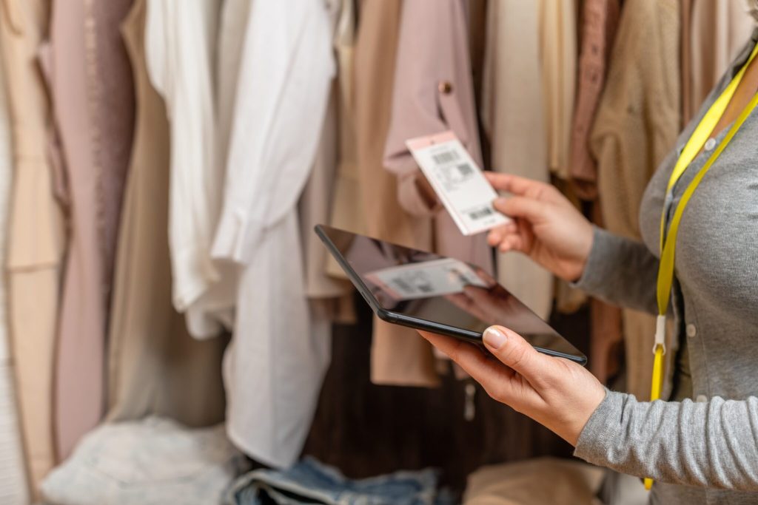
Operator: What's the range from the camera to the tablet @ 436,293? No need to be exact. Spell it out.
Robot: Seven hundred ninety-one millimetres
Operator: What's the range from the camera to the spot at 192,287? No need to be exact. Spell it out.
Robot: One thousand one hundred forty-nine millimetres
Operator: What's the range from the camera to the spot at 613,95? No need to be exact. Spell it out.
Robot: One thousand five millimetres
Operator: What's the range from the camera to the spot at 197,72? No need to be exact. Spell it out.
Robot: One thousand one hundred thirty-two millimetres
Operator: What's the range from the camera to the spot at 663,30? No need to be exact. Spell it out.
Robot: Nine hundred seventy millimetres
Operator: Using depth, how far is the spot at 613,95 from the tablet @ 436,293? No need to be exact. Spell it out.
Robot: Three hundred thirty millimetres
